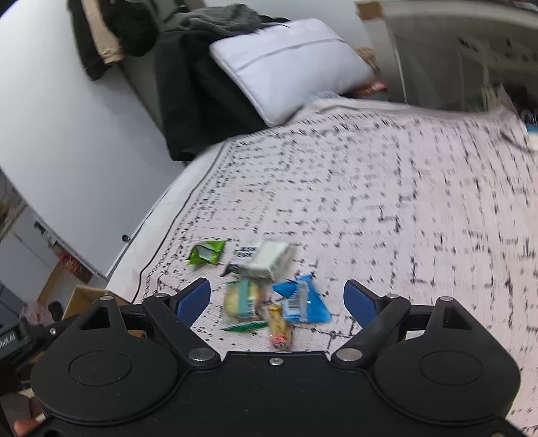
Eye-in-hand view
**one word, left or right: which side of the blue packet @ 303,304 is the small green packet @ 204,252 on in the picture?**
left

**From this view, does the small green packet @ 204,252 appear narrower than 5.5 cm? (Y/N)**
Y

**hey, quick one: if someone slid the blue packet @ 303,304 over to the white pillow @ 279,64, would it be getting closer to the camera or farther from it?**
farther

**To reach the white pillow @ 279,64, which vertical direction in the picture must the blue packet @ 303,304 travel?**
up

**Which way, closer to the camera or farther from it, must the small green packet @ 204,252 be carried to arrive at the blue packet @ 303,304?**
closer

